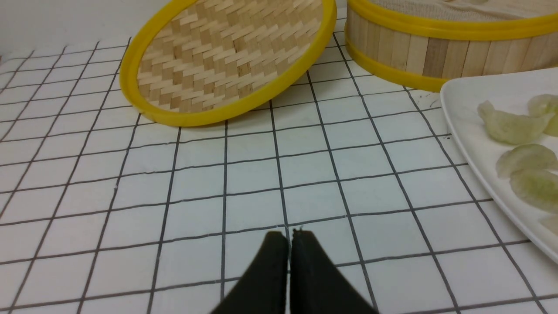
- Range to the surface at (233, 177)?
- 13.7 inches
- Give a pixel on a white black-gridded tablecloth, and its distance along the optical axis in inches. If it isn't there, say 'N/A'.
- (262, 174), 13.7 inches
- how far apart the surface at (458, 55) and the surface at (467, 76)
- 1.0 inches
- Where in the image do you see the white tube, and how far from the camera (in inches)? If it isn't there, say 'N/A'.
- N/A
